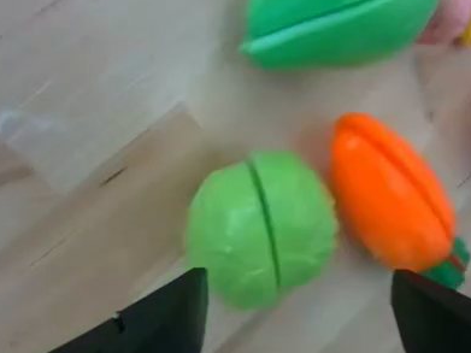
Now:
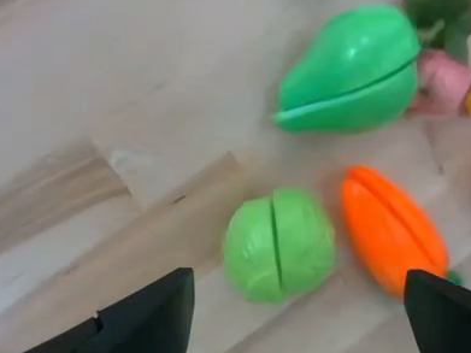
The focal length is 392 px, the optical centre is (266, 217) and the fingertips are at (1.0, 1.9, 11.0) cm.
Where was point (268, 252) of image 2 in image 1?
[259, 242]
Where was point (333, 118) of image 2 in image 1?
[322, 47]
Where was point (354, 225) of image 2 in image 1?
[352, 191]
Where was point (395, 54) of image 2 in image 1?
out of view
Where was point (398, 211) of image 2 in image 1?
[406, 167]
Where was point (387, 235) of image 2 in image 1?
[392, 198]
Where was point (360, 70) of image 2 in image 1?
out of view
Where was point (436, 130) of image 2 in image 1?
[426, 67]
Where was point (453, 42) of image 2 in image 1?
out of view
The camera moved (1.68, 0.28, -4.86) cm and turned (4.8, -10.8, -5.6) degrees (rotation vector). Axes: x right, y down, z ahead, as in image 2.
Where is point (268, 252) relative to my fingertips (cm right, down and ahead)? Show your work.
Match in image 1: (259, 242)
Lens distortion: small
With the camera's turn undone = (259, 242) rotated by (-4.8, 10.8, 5.6) degrees = (330, 279)
Parallax in x = 330 - 268 = 62 px
Pixels from centre = 330 - 266 = 64 px
Depth = (focal length * move right - pixels from centre * move ahead) / parallax = (392 * 1.68 - 64 * (-4.86)) / 62 = (658.56 - (-311.04)) / 62 = 969.6 / 62 = 15.6 cm
Right of the camera = (x - centre x) * depth / focal length = (268 - 266) * 15.6 / 392 = 0.1 cm
Down from the camera = (y - centre y) * depth / focal length = (252 - 217) * 15.6 / 392 = 1.4 cm
Offset = (right, down, depth) - fingertips = (0.1, 1.4, 15.6) - (1.0, 1.9, 11.0) = (-0.9, -0.5, 4.6) cm
Between the fingers? no
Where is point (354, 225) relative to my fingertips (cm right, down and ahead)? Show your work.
Match in image 1: (352, 191)
Lens distortion: small
With the camera's turn undone = (352, 191) rotated by (-4.8, 10.8, 5.6) degrees = (434, 236)
Parallax in x = 434 - 354 = 80 px
Pixels from centre = 434 - 266 = 168 px
Depth = (focal length * move right - pixels from centre * move ahead) / parallax = (392 * 1.68 - 168 * (-4.86)) / 80 = (658.56 - (-816.48)) / 80 = 1475.04 / 80 = 18.4 cm
Right of the camera = (x - centre x) * depth / focal length = (354 - 266) * 18.4 / 392 = 4.1 cm
Down from the camera = (y - centre y) * depth / focal length = (225 - 217) * 18.4 / 392 = 0.4 cm
Offset = (right, down, depth) - fingertips = (4.1, 0.4, 18.4) - (1.0, 1.9, 11.0) = (3.1, -1.5, 7.4) cm
Between the fingers? no
